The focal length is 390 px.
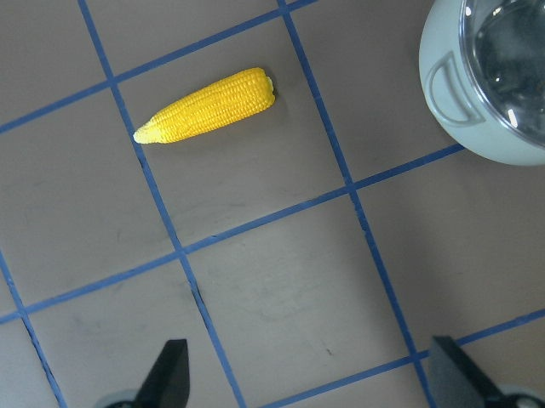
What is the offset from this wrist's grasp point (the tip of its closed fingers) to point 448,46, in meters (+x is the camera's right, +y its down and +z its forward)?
(0.151, -0.207, 0.211)

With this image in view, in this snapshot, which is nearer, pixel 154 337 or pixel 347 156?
pixel 347 156

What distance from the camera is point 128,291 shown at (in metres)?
0.53

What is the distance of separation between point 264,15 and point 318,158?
0.628 ft

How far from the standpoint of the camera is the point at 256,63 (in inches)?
19.61

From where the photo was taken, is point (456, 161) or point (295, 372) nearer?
point (456, 161)

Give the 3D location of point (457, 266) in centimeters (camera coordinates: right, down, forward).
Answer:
(23.1, 8.1, 50.2)

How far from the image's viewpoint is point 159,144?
20.19 inches

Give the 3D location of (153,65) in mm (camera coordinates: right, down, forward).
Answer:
(-157, -178, 506)

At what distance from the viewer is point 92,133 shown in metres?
0.52

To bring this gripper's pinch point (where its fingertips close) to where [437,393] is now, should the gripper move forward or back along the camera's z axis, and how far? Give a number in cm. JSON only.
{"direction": "back", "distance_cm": 2.2}

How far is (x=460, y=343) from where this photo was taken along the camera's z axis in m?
0.51

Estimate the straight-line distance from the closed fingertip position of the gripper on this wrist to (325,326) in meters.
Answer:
0.38

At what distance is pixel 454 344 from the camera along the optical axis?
136mm

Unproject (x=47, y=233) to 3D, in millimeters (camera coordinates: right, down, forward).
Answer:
(-309, 41, 530)

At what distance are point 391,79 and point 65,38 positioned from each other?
42.0 cm

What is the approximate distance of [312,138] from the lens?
1.642ft

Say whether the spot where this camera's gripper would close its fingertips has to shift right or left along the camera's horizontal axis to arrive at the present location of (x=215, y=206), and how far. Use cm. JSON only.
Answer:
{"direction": "left", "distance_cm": 9.1}

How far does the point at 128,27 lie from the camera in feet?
1.65

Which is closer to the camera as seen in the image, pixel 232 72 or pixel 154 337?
pixel 232 72

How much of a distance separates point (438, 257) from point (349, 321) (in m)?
0.14

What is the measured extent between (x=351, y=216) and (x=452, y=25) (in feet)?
0.79

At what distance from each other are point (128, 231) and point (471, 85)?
0.43m

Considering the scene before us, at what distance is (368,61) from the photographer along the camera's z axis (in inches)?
19.25

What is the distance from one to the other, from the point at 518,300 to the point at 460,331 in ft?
0.27
